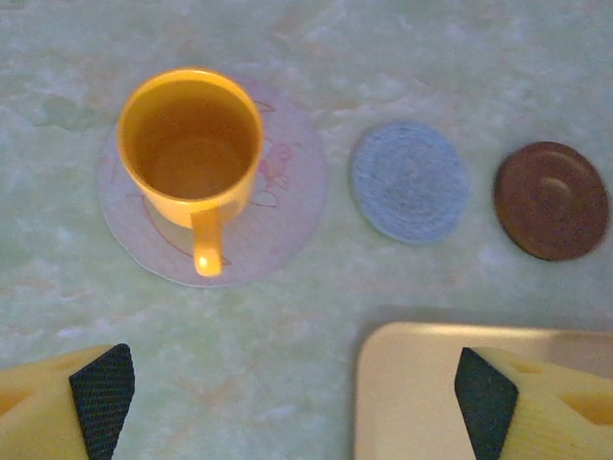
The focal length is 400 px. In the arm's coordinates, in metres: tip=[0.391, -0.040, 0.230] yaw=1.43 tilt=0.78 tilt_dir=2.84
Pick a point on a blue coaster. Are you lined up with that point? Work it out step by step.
Blue coaster: pixel (409, 183)
Where the gripper would land if it went straight down: (249, 325)
Offset right in the image ~ 0.132 m
Offset up in the image ~ 0.119 m
Image right, in the arm's axes = (cos(yaw), sin(yaw)) = (cos(1.43), sin(1.43)) = (0.140, 0.990)
Image up, in the arm's axes = (-sin(yaw), cos(yaw)) = (-0.990, 0.140)
Move = offset right * image right + offset up * image up = 0.132 * (0.140, 0.990) + 0.119 * (-0.990, 0.140) = (-0.099, 0.147) m
New position = tip + move = (0.391, -0.040) + (-0.099, 0.147) = (0.292, 0.107) m
Distance to move = sqrt((-0.099)**2 + 0.147**2) = 0.177 m
Lined up (within 0.02 m)? 0.177 >= 0.02, so no
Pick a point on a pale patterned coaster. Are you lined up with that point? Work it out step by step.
Pale patterned coaster: pixel (288, 191)
Where the gripper would land if it went straight down: (249, 325)
Offset right in the image ~ 0.028 m
Offset up in the image ~ 0.106 m
Image right, in the arm's axes = (cos(yaw), sin(yaw)) = (cos(1.43), sin(1.43)) = (0.140, 0.990)
Image up, in the arm's axes = (-sin(yaw), cos(yaw)) = (-0.990, 0.140)
Move = offset right * image right + offset up * image up = 0.028 * (0.140, 0.990) + 0.106 * (-0.990, 0.140) = (-0.101, 0.043) m
New position = tip + move = (0.391, -0.040) + (-0.101, 0.043) = (0.290, 0.003) m
Distance to move = sqrt((-0.101)**2 + 0.043**2) = 0.110 m
Lined up (within 0.02 m)? 0.110 >= 0.02, so no
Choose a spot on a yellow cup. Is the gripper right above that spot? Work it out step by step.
Yellow cup: pixel (193, 160)
Where the gripper would land if it went straight down: (249, 325)
Offset right in the image ~ -0.049 m
Offset up in the image ~ 0.125 m
Image right, in the arm's axes = (cos(yaw), sin(yaw)) = (cos(1.43), sin(1.43)) = (0.140, 0.990)
Image up, in the arm's axes = (-sin(yaw), cos(yaw)) = (-0.990, 0.140)
Move = offset right * image right + offset up * image up = -0.049 * (0.140, 0.990) + 0.125 * (-0.990, 0.140) = (-0.131, -0.031) m
New position = tip + move = (0.391, -0.040) + (-0.131, -0.031) = (0.260, -0.071) m
Distance to move = sqrt((-0.131)**2 + (-0.031)**2) = 0.135 m
Lined up (within 0.02 m)? 0.135 >= 0.02, so no
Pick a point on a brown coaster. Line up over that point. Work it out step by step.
Brown coaster: pixel (551, 200)
Where the gripper would land if it went straight down: (249, 325)
Offset right in the image ~ 0.267 m
Offset up in the image ~ 0.111 m
Image right, in the arm's axes = (cos(yaw), sin(yaw)) = (cos(1.43), sin(1.43)) = (0.140, 0.990)
Image up, in the arm's axes = (-sin(yaw), cos(yaw)) = (-0.990, 0.140)
Move = offset right * image right + offset up * image up = 0.267 * (0.140, 0.990) + 0.111 * (-0.990, 0.140) = (-0.073, 0.280) m
New position = tip + move = (0.391, -0.040) + (-0.073, 0.280) = (0.318, 0.240) m
Distance to move = sqrt((-0.073)**2 + 0.280**2) = 0.289 m
Lined up to begin with (within 0.02 m)? 0.289 >= 0.02, so no
